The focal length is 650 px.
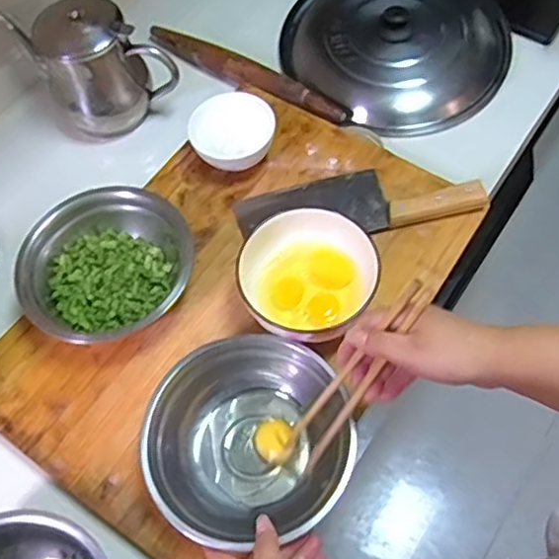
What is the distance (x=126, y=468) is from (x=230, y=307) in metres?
0.187

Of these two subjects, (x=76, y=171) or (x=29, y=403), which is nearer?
(x=29, y=403)

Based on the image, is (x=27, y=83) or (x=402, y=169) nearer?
(x=402, y=169)

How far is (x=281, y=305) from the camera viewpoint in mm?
674

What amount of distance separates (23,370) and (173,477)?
21.2 cm

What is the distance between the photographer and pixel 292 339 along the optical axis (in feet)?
2.006

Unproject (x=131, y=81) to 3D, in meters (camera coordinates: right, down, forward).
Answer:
(-0.181, -0.244, 0.804)

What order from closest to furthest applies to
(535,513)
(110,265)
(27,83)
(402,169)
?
(110,265) → (402,169) → (27,83) → (535,513)

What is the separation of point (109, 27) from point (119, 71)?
0.062 metres

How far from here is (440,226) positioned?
2.349ft

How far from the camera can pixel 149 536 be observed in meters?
0.591

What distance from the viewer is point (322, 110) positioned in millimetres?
815

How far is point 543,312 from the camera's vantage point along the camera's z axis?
6.617 ft

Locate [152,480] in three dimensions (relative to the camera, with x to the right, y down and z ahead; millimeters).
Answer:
(-107, 170, 558)

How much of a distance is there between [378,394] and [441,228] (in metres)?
0.261

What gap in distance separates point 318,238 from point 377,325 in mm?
195

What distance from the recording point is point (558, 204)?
1852 mm

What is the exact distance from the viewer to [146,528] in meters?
0.594

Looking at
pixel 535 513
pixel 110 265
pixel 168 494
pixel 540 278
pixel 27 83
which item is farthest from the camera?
pixel 540 278

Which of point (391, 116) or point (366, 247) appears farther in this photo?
point (391, 116)

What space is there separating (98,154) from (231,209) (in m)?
0.290

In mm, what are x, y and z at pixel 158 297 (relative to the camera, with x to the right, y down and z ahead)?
(-125, 18, 681)

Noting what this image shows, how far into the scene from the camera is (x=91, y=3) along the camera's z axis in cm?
75.0
